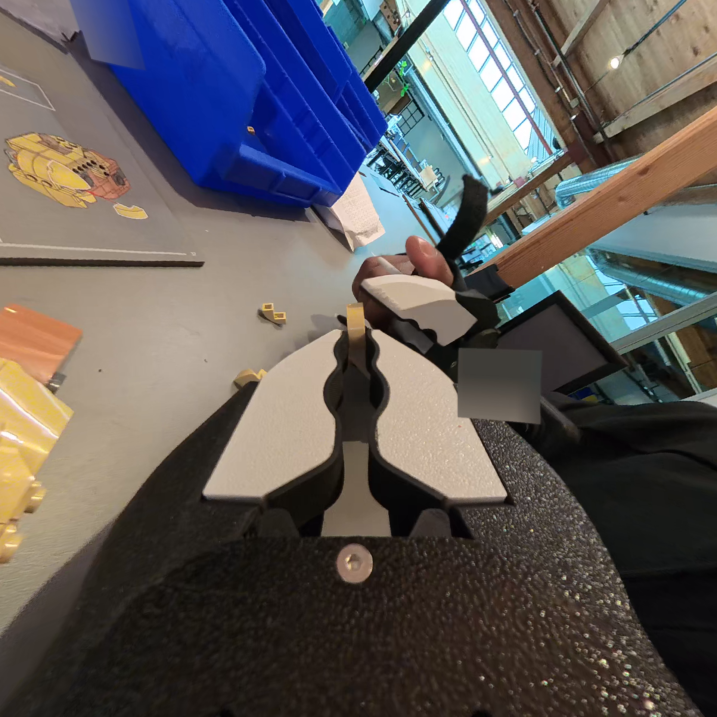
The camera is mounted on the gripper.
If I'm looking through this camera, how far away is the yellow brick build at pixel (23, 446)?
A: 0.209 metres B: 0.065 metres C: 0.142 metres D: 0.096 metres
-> B
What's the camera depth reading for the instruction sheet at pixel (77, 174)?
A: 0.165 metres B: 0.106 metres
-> A
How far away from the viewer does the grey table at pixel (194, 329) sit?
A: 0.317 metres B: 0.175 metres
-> B
